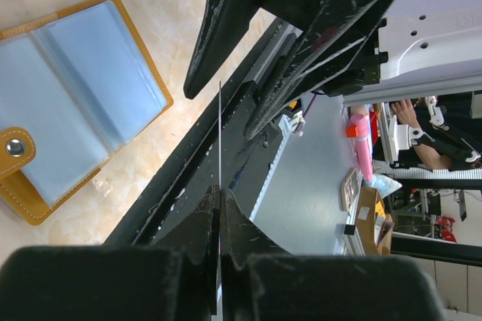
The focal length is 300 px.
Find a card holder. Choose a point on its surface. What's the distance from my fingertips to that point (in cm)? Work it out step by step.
Where the fingertips would meet: at (218, 195), depth: about 14.9 cm
Card holder: at (55, 78), depth: about 19.0 cm
Forward = object depth - fingertip depth = 19.0 - 14.9 = 4.1 cm
Right of the fingertips: about -10.6 cm
Down from the fingertips: about -7.1 cm
Total distance = sqrt(forward^2 + right^2 + down^2) = sqrt(4.1^2 + (-10.6)^2 + (-7.1)^2) = 13.4 cm
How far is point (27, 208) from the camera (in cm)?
17.7
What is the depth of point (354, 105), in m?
0.837
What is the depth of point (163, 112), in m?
0.281
